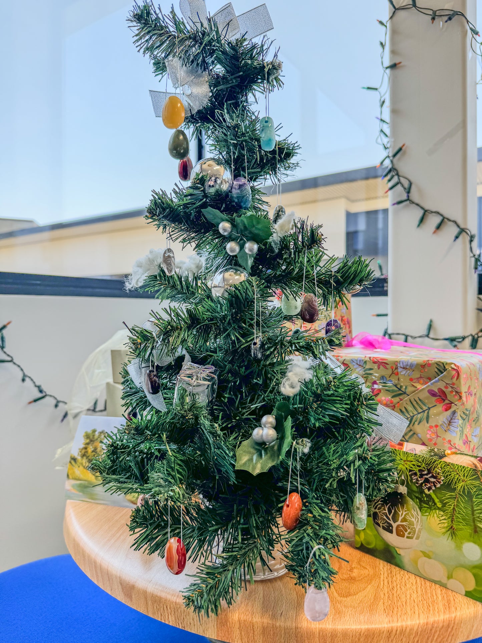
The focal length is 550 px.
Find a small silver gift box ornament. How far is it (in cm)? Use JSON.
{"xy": [196, 384], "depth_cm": 61.2}
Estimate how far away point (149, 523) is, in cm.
59.8
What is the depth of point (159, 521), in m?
0.602
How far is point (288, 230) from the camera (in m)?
0.679
